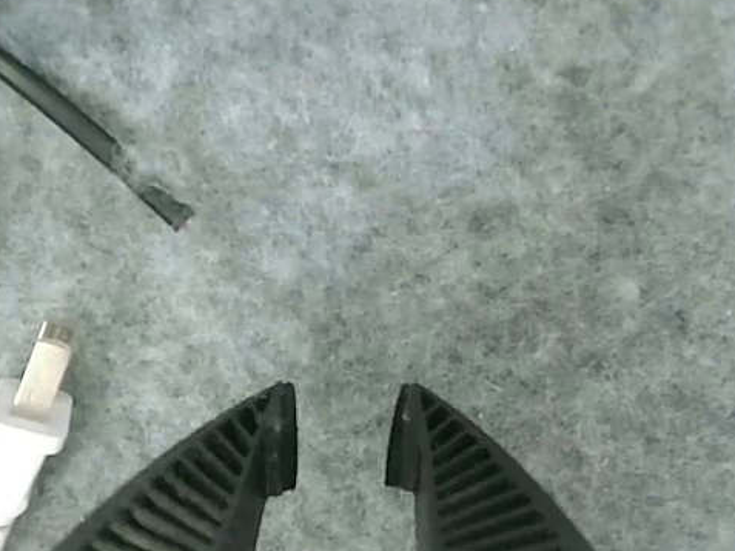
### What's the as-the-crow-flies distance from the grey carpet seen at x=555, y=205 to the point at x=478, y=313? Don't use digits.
three centimetres

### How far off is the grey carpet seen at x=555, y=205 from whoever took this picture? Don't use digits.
fifteen centimetres

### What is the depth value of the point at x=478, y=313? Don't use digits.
fifteen centimetres

